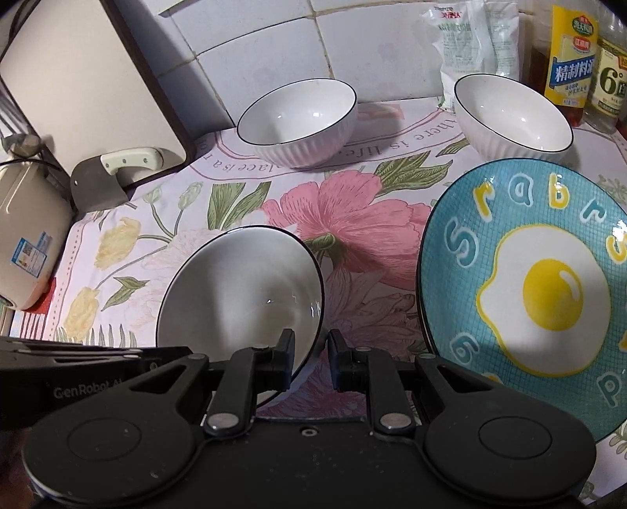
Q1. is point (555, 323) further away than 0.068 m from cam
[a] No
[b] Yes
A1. b

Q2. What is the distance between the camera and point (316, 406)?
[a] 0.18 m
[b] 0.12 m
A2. a

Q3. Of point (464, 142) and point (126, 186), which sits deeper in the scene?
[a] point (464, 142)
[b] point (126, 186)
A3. b

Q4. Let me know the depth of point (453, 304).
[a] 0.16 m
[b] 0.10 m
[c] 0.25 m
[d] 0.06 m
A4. a

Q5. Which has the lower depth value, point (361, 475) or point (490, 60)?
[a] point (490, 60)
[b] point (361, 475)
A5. b

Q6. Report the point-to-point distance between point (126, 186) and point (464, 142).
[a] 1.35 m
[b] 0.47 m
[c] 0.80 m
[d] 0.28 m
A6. b

